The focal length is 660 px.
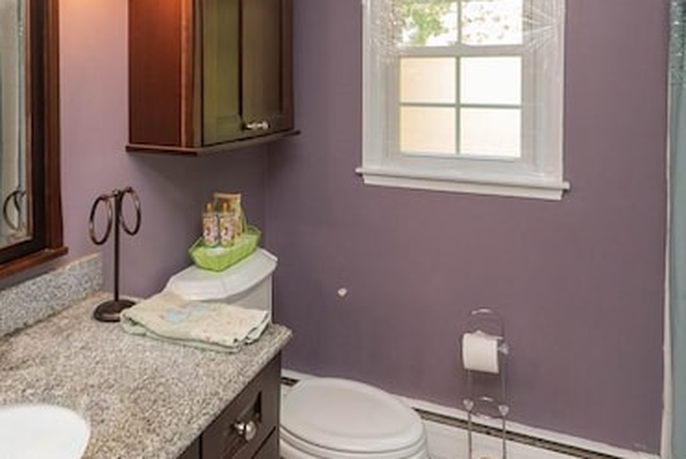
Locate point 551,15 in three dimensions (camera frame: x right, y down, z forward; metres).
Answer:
(0.69, -0.72, 2.31)

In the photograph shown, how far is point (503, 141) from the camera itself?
246cm

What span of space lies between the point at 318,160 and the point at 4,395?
1.71 meters

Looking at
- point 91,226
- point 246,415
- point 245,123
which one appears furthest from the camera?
point 245,123

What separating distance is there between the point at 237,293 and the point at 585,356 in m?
1.26

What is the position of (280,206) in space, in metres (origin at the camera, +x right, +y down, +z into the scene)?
(-0.27, -0.10, 2.75)

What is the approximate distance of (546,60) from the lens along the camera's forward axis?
2.34 metres

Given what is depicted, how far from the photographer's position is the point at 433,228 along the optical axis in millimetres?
2551

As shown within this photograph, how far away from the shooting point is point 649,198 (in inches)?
90.5

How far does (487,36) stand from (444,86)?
0.22m

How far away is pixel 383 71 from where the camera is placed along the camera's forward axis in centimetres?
253

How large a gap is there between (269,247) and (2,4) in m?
1.61

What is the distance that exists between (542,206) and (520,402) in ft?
2.39

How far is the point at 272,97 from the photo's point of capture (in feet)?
7.52

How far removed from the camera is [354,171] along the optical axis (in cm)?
261

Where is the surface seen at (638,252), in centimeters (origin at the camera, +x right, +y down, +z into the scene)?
(97, 7, 234)

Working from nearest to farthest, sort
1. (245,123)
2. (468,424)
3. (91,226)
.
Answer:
(91,226) → (245,123) → (468,424)

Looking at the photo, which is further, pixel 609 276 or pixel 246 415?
pixel 609 276

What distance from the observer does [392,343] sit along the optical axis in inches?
105

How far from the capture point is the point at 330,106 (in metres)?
2.60

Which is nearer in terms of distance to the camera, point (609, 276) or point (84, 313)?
point (84, 313)

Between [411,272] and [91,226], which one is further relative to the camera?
[411,272]

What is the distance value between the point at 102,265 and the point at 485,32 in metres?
1.56
